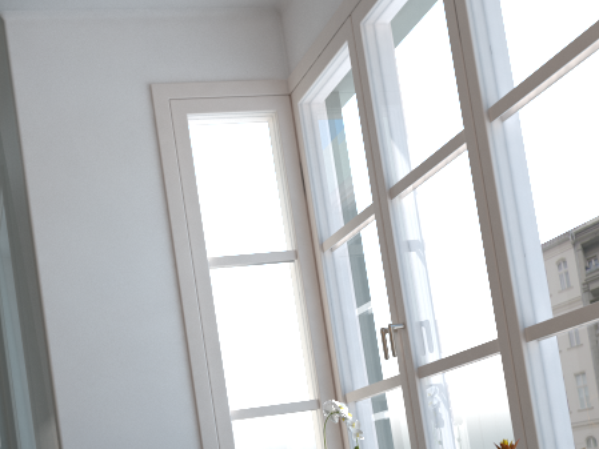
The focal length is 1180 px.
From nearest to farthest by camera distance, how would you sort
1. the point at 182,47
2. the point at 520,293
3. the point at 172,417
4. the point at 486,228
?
the point at 486,228 < the point at 172,417 < the point at 182,47 < the point at 520,293

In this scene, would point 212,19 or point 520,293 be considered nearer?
point 212,19

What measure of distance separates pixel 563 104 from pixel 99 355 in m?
23.3

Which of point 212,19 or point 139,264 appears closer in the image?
point 139,264

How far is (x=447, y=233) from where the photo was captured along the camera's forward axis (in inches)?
1064

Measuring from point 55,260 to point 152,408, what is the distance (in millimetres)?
578

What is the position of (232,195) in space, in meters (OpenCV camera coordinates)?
(-1.78, -0.76, 32.22)

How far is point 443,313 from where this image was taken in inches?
1062

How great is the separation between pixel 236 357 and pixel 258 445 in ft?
7.93

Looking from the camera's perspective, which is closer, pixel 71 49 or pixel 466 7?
pixel 466 7

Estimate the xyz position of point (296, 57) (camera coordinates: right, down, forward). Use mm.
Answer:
(-6, -571, 4215)

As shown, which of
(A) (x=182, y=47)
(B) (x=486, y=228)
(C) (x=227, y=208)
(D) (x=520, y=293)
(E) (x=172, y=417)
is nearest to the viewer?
(B) (x=486, y=228)

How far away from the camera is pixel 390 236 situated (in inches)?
137

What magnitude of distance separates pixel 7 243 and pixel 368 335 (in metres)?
31.3

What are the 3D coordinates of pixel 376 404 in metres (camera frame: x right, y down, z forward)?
(2.28, 5.31, 34.52)

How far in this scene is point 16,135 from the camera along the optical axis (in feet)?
13.1

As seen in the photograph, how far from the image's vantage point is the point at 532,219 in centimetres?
3403

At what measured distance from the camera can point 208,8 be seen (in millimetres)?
4277

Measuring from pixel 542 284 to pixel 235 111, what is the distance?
30611 millimetres

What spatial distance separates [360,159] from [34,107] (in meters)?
23.7

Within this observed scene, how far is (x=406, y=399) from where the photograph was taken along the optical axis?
3.44 metres

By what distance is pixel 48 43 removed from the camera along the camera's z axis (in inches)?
162

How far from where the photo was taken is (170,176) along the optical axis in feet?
13.4
